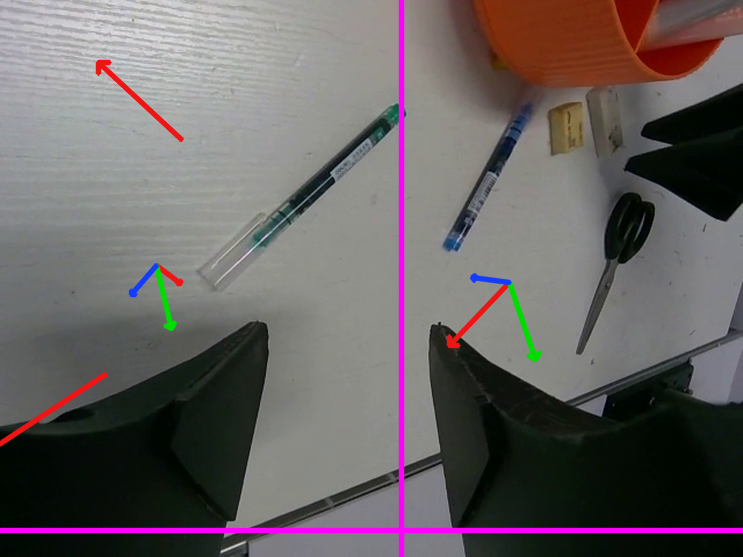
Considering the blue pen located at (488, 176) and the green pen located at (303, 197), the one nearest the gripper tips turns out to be the green pen.
